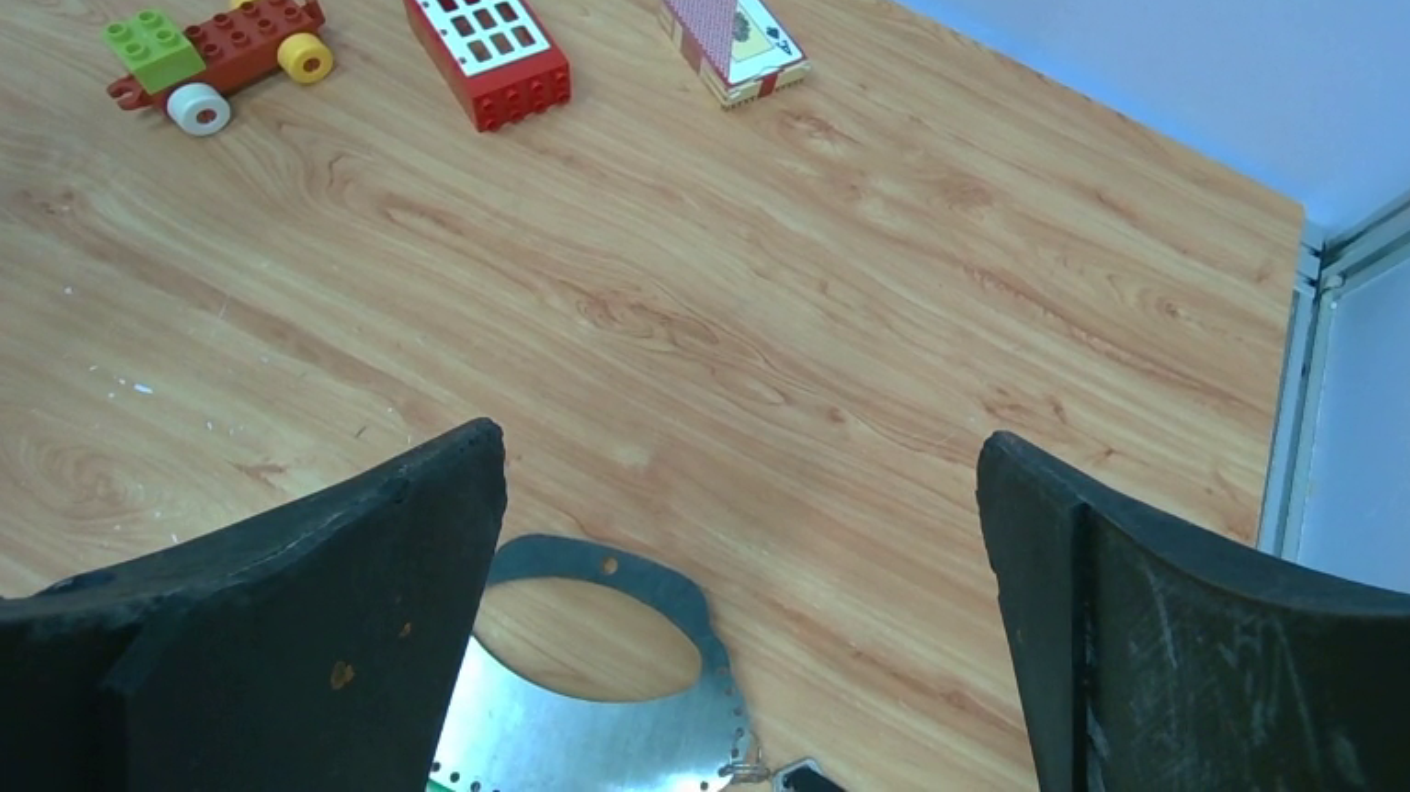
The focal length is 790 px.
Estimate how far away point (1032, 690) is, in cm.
11.8
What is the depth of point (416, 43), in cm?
50.3
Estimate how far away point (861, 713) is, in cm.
38.8
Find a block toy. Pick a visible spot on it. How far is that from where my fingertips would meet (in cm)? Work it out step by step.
Where the fingertips would meet: pixel (740, 442), depth ≈ 14.9 cm
Block toy: pixel (489, 46), depth ≈ 47.2 cm
Ahead = object depth − fingertip depth = 47.2 − 14.9 = 32.3 cm
Right of the fingertips ≈ -16.3 cm
Down from the fingertips ≈ -19.8 cm
Total distance = √(ahead² + right² + down²) = √(32.3² + (-16.3)² + (-19.8)²) = 41.2 cm
